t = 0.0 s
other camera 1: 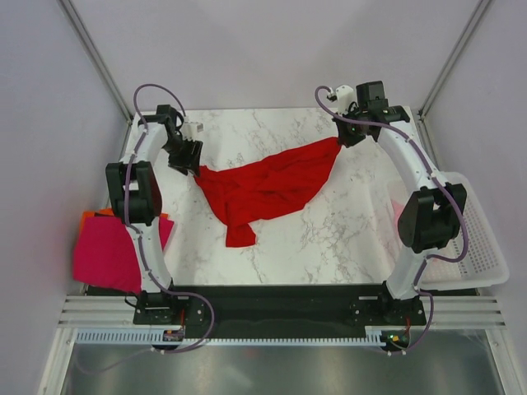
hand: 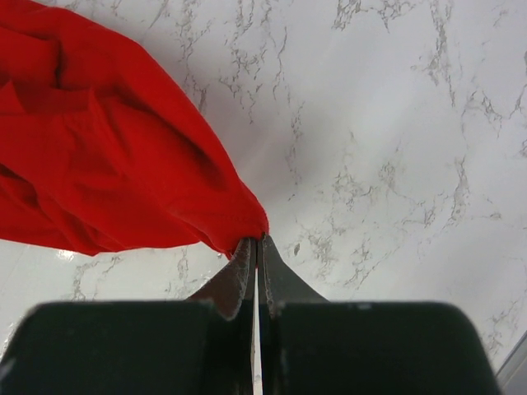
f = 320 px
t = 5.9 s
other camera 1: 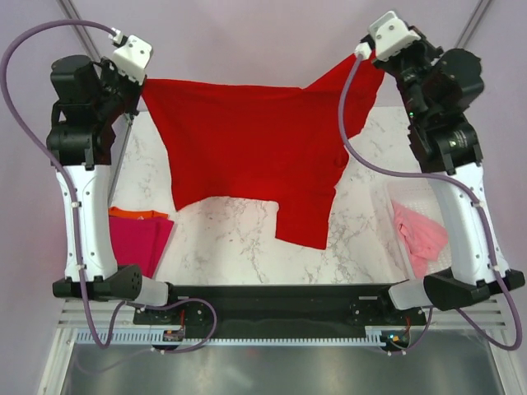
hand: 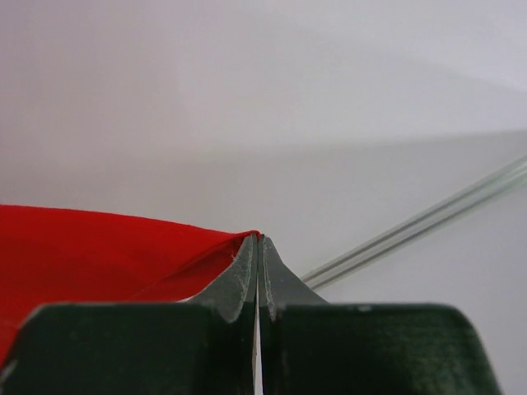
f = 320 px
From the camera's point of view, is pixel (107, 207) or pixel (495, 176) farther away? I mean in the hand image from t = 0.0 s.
pixel (495, 176)

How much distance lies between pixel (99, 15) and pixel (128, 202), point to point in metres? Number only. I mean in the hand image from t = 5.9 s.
0.291

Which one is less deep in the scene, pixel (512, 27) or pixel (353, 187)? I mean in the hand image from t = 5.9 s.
pixel (512, 27)

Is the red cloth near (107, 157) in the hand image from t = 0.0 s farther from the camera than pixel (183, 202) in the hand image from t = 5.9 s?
No

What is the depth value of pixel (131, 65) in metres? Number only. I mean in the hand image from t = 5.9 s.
0.437

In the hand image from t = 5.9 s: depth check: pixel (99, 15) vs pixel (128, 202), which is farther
pixel (128, 202)

